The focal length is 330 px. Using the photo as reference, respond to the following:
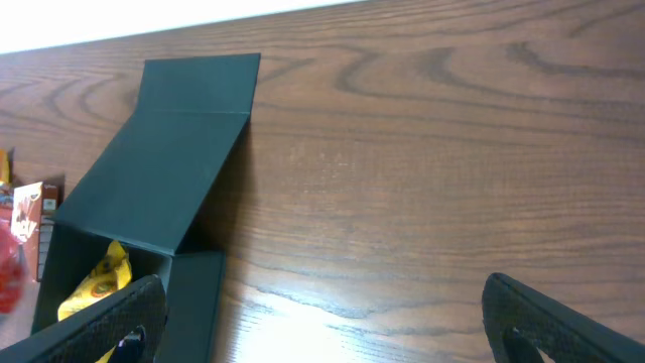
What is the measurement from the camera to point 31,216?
48.7cm

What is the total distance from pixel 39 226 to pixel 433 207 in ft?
1.810

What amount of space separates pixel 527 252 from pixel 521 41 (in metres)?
0.189

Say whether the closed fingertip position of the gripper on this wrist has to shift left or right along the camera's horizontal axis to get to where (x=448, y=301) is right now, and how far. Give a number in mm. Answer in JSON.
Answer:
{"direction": "right", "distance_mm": 115}

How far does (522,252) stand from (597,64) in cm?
17.0

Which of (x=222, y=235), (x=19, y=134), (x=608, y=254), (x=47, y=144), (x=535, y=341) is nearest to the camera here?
(x=535, y=341)

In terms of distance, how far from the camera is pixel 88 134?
20.09 inches

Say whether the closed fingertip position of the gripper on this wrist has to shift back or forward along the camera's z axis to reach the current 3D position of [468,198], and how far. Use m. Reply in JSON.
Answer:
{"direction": "forward", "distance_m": 0.200}

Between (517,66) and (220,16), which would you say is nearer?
(517,66)

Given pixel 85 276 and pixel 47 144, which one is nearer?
pixel 85 276

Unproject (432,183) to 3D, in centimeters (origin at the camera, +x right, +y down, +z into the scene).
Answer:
(10.7, 0.3, 30.8)

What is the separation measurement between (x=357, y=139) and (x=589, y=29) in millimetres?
220

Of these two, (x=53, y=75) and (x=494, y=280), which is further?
(x=53, y=75)

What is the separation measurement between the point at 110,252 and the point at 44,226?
0.139 meters

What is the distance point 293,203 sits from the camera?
1.180 ft

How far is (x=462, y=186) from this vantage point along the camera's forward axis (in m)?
0.298

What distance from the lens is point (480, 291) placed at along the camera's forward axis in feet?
0.922

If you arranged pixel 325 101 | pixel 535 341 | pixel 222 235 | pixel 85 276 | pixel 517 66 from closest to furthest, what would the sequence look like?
pixel 535 341 < pixel 517 66 < pixel 325 101 < pixel 222 235 < pixel 85 276

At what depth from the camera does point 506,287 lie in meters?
0.084

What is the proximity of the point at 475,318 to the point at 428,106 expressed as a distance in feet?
0.646

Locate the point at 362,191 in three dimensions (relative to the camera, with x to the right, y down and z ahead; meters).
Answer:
(0.044, 0.012, 0.333)

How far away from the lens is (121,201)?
1.213 ft

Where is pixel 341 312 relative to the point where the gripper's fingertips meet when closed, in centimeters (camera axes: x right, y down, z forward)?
(2.2, 9.7, 22.9)

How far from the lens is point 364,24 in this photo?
35.7 cm

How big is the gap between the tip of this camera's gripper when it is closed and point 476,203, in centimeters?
24.2

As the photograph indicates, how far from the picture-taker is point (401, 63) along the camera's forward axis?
0.336 m

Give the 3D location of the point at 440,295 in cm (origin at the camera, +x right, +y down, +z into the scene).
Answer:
(10.9, 10.5, 29.2)
